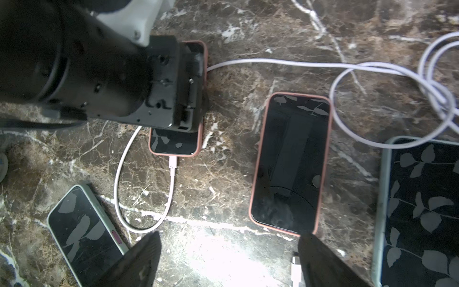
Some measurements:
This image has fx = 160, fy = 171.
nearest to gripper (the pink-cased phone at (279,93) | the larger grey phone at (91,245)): the pink-cased phone
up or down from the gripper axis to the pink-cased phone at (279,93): up
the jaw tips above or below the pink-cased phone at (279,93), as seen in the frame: below
